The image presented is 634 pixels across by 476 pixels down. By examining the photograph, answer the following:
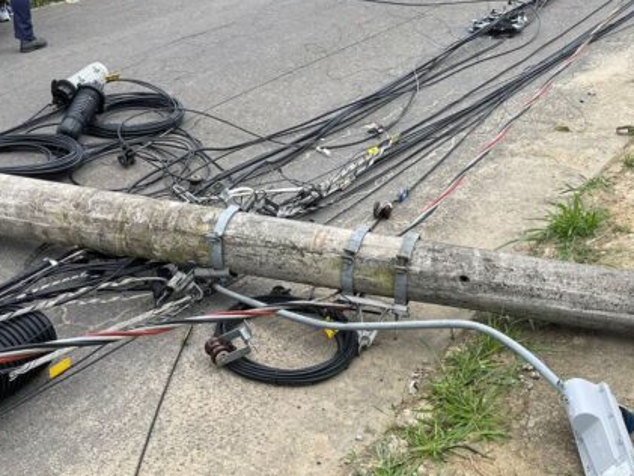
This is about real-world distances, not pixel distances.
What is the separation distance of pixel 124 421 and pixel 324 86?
3.97 m

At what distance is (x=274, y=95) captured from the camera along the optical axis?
22.2 feet

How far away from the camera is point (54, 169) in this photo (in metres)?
5.24

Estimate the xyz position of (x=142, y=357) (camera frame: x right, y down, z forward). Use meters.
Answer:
(-0.73, 0.50, 3.87)

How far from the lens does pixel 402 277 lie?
12.6ft

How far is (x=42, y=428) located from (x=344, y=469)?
3.70 feet

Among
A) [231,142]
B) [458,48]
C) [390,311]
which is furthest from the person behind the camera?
[458,48]

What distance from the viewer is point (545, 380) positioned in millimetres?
3594

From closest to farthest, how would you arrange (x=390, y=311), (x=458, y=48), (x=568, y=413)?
1. (x=568, y=413)
2. (x=390, y=311)
3. (x=458, y=48)

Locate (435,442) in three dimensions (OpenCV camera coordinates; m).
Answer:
(0.41, 0.71, 3.33)

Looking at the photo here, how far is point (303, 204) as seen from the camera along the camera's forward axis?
4903 mm

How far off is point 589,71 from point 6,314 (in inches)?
199

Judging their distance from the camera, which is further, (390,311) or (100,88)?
(100,88)

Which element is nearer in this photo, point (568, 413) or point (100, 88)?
point (568, 413)

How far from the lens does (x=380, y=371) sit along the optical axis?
382cm

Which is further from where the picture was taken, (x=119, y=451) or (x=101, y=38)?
(x=101, y=38)

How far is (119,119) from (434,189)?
7.53ft

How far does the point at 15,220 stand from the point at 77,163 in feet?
3.62

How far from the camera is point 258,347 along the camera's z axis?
3964 millimetres

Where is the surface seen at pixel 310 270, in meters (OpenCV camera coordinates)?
(-0.03, 0.13, 3.94)

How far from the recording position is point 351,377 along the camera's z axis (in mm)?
3784

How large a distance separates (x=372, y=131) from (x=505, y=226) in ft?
4.79

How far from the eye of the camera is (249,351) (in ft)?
12.7
